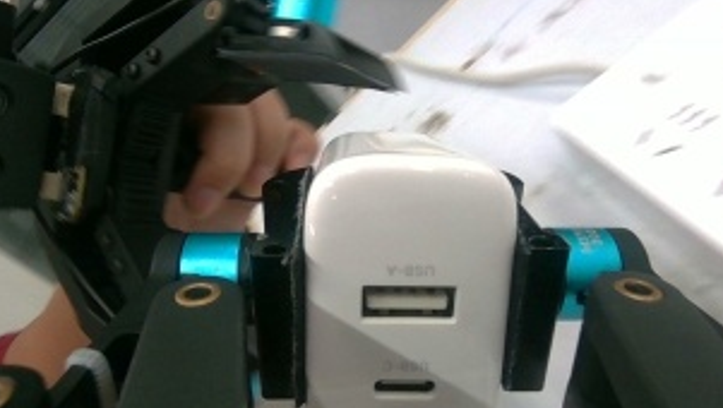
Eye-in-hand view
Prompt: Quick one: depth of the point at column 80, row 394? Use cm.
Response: 6.4cm

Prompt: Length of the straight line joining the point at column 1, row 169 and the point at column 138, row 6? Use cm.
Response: 6.3cm

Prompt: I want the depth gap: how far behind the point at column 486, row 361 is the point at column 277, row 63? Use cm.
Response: 4.9cm

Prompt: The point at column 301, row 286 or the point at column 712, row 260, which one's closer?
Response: the point at column 301, row 286

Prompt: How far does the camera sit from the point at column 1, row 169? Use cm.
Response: 15.2cm

